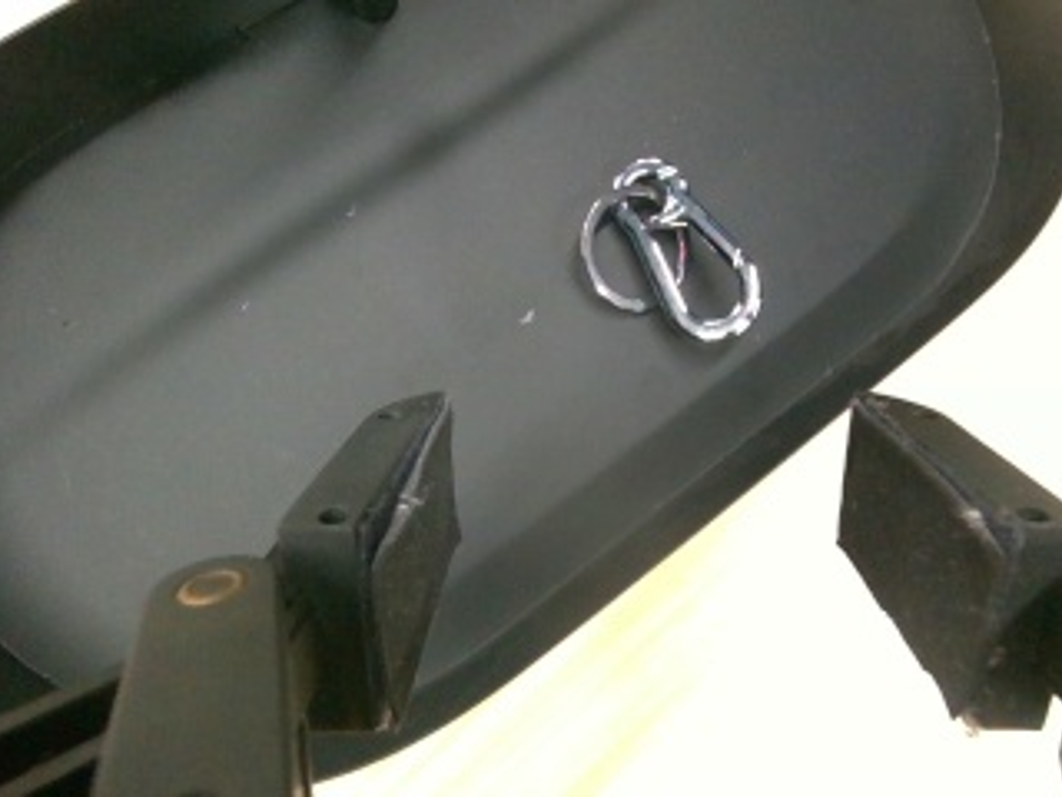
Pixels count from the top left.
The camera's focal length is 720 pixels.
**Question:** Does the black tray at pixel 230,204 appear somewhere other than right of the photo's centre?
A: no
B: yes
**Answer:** B

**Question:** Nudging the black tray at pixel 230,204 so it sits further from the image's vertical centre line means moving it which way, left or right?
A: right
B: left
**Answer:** B

